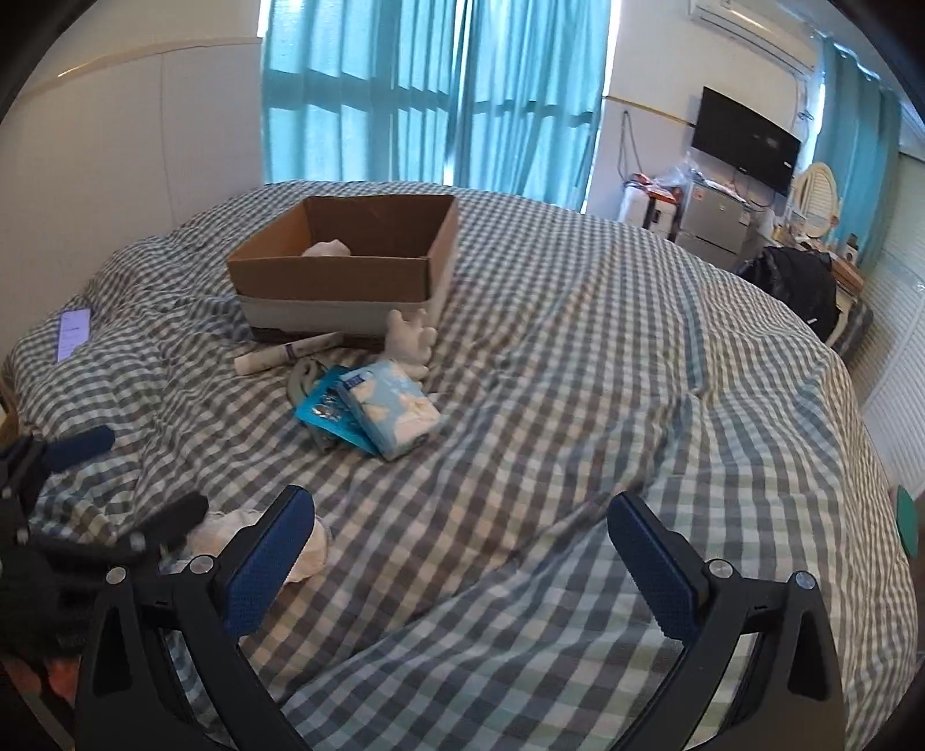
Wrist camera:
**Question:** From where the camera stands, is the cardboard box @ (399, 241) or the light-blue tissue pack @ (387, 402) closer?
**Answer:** The light-blue tissue pack

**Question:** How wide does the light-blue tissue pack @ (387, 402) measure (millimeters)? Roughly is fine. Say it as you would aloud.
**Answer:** Fifty-two millimetres

